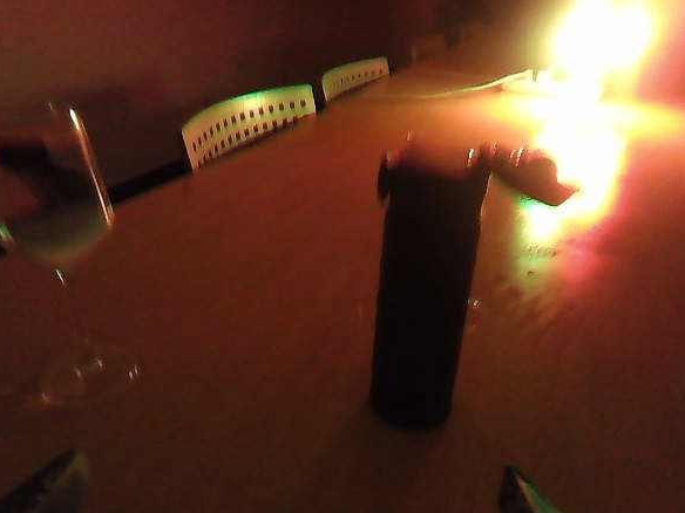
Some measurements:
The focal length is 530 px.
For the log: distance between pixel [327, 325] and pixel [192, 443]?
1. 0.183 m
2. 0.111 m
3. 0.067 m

1

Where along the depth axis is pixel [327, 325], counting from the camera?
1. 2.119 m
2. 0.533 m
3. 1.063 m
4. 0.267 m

2

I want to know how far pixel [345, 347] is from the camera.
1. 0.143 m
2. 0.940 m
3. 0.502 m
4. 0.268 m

3

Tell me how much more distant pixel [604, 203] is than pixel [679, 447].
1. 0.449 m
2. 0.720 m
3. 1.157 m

1

